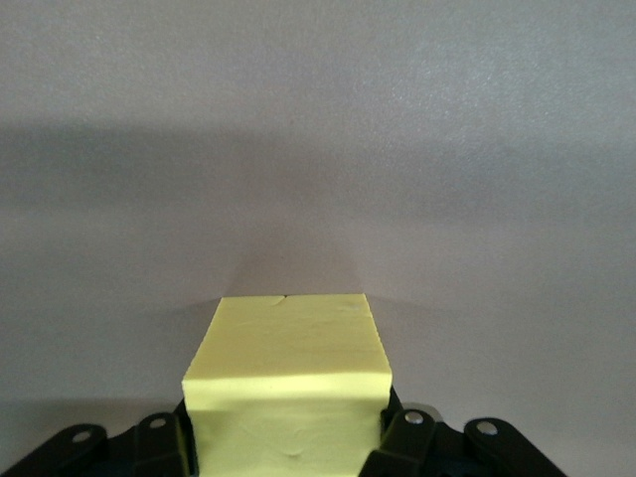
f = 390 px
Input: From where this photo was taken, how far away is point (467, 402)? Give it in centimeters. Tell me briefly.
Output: Relative to the camera, point (467, 402) sits at a depth of 18.9 centimeters.
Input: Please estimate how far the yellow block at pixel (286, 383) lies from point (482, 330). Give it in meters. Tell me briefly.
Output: distance from the yellow block at pixel (286, 383) to point (482, 330) is roughly 0.108 meters
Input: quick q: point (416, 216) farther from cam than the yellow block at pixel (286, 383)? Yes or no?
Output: Yes.
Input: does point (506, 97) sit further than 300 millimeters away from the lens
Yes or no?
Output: No.
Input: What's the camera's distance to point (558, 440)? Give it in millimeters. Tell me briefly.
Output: In camera coordinates, point (558, 440) has a depth of 198 millimeters.
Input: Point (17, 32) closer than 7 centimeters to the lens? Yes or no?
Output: No.
